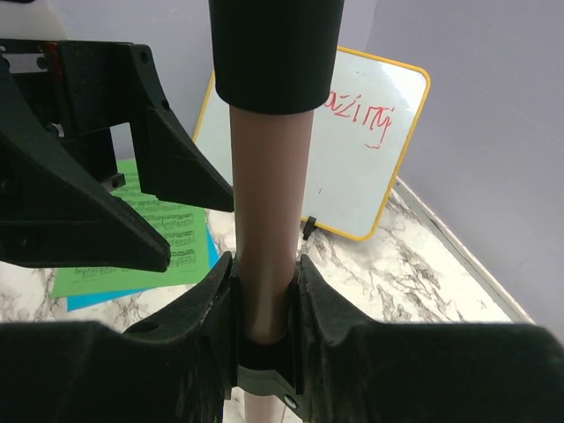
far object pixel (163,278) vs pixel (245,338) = pixel (163,278)
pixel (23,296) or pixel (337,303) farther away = pixel (23,296)
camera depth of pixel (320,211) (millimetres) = 565
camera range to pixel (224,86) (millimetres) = 78
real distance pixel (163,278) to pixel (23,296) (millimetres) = 177
